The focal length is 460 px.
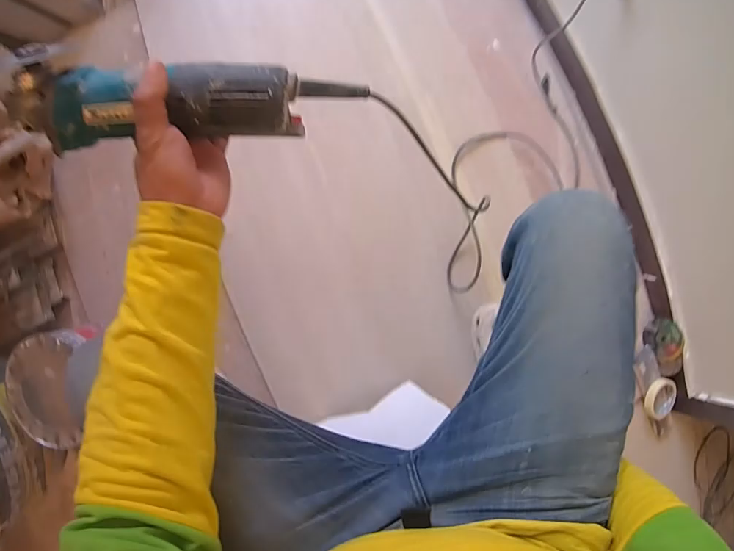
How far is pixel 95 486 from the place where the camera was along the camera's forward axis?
249 millimetres

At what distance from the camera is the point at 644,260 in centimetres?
88.4

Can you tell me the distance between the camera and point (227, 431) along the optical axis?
36.3 cm

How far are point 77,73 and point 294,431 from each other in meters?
0.370

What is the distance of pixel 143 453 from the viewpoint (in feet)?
0.848

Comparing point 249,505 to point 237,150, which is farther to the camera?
point 237,150

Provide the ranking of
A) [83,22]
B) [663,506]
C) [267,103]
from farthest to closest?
[83,22] → [663,506] → [267,103]

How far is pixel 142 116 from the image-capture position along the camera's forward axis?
0.281m

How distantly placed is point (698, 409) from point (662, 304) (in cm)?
29.3

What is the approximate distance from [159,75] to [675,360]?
3.626ft

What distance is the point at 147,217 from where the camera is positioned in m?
0.289

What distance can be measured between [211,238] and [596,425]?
1.186ft

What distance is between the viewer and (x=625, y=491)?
38.6 centimetres

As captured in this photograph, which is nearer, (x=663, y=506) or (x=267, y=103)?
(x=267, y=103)

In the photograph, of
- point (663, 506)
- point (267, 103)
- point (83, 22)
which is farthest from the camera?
point (83, 22)

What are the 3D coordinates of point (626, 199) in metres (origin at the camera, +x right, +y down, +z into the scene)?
(0.575, -0.171, 0.881)

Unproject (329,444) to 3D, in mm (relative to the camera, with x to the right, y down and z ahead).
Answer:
(-37, 166, 425)

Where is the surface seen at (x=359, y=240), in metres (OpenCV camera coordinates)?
(-0.013, -0.061, 0.790)

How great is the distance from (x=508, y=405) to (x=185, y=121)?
365mm

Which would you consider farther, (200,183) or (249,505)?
(249,505)

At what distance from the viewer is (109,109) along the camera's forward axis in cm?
29.0

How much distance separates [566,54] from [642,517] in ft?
2.984

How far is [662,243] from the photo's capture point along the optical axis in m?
0.825
